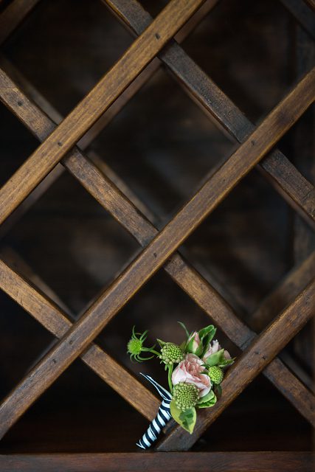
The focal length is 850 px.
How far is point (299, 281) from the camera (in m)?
0.88
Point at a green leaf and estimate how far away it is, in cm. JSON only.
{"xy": [184, 417], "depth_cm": 69.6}
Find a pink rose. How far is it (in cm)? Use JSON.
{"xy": [192, 374], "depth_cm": 70.2}
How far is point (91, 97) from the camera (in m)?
0.71
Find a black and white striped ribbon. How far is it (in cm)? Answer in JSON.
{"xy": [158, 417], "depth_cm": 72.0}
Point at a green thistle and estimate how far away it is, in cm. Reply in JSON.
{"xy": [139, 346], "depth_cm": 71.6}
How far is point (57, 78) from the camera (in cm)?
87.1
